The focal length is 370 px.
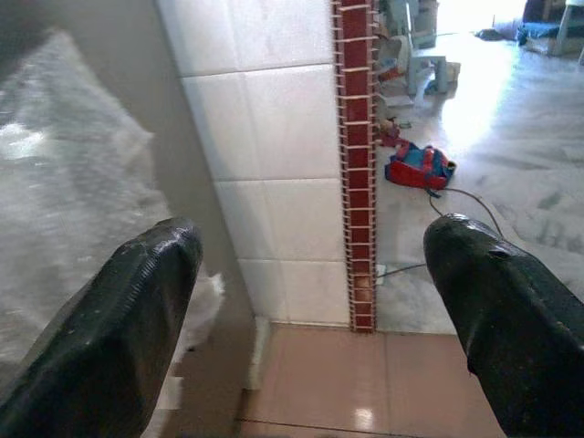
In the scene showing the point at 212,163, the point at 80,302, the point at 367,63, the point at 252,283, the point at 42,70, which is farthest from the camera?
the point at 252,283

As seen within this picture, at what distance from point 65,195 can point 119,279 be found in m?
0.284

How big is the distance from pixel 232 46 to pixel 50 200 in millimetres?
492

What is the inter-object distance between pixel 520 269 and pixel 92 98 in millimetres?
430

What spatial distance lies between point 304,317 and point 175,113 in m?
0.653

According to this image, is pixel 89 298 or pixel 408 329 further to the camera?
pixel 408 329

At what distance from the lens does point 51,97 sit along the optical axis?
0.348m

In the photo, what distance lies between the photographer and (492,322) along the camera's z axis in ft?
0.237

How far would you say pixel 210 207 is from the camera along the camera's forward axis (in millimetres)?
784

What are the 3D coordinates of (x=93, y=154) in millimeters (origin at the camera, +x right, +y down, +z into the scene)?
(-193, -60, 358)

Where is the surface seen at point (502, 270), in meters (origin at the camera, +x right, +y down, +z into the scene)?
(0.040, 0.010, 0.071)

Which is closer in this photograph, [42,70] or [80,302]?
[80,302]

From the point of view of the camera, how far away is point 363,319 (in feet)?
3.295

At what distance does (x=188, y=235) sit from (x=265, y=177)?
2.413 feet

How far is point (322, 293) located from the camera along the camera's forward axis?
0.986 m

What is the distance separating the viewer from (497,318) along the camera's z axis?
7.1cm

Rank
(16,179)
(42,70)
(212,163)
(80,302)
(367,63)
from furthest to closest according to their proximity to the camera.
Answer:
(212,163)
(367,63)
(42,70)
(16,179)
(80,302)

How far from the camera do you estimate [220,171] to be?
83.0 cm

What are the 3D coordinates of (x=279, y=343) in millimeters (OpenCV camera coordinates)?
(-41, 359, 1055)

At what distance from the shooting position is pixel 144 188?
0.435m

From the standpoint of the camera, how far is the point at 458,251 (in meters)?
0.086

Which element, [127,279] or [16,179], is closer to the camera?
[127,279]

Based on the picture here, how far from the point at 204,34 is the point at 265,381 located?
81.7cm
